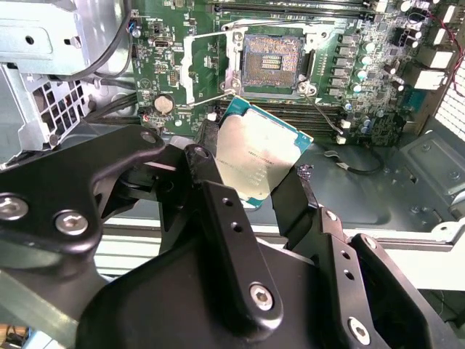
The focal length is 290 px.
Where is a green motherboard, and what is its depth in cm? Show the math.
Location: (343, 56)
Endpoints: (134, 72), (445, 72)
Size in the image = 445 − 134 = 311 px
Real size ≈ 30.2 cm
Depth = focal length × real size / size in the image = 290 × 30.2 / 311 = 28.2 cm
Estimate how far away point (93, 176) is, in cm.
7.8
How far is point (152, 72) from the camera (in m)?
0.301
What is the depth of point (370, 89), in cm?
30.4
